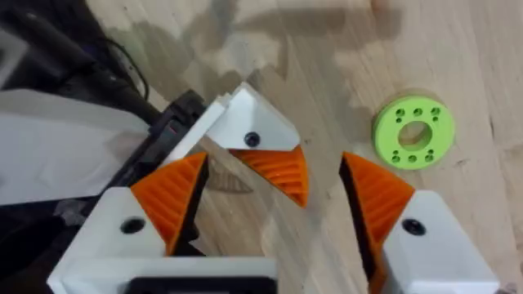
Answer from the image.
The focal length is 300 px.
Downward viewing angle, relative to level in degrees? 68
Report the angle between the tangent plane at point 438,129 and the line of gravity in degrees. 89
